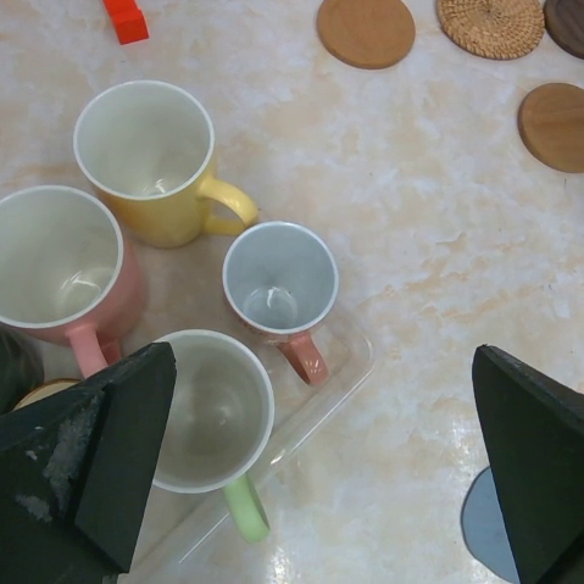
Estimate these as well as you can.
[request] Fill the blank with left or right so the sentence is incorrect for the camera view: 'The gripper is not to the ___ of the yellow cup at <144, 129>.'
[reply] Right.
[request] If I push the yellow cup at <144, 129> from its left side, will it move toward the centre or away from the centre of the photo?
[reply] Toward the centre.
